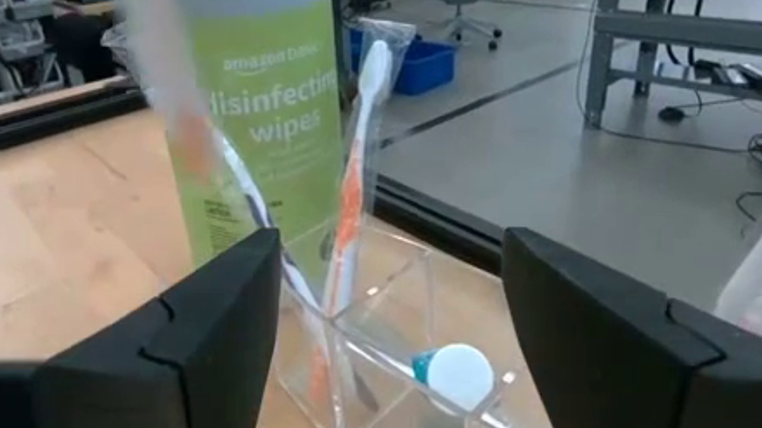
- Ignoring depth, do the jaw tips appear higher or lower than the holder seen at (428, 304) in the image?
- higher
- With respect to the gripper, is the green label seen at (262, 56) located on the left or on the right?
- left
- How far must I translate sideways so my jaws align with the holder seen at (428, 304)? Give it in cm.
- 4.6 cm to the right
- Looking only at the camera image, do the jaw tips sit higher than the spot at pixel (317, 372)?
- yes
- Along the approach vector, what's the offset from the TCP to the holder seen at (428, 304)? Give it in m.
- ~0.197 m
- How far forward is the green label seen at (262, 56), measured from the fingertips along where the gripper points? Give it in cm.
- ~18.5 cm
